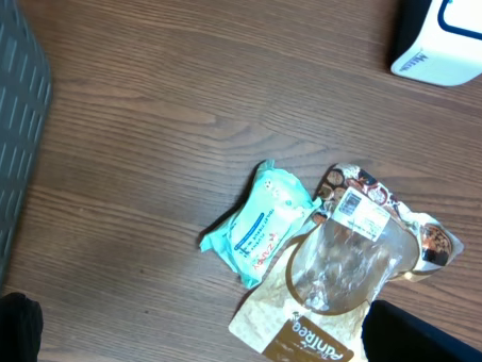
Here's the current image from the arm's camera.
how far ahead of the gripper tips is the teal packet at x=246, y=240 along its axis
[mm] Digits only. 226
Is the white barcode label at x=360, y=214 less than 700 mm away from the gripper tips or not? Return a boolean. true
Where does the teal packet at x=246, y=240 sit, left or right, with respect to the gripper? right
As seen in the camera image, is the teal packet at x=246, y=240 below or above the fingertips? above
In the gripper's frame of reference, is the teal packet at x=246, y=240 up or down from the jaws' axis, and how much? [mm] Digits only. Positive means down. 126
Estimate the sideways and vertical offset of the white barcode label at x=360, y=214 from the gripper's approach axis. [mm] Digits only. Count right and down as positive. [168, 107]
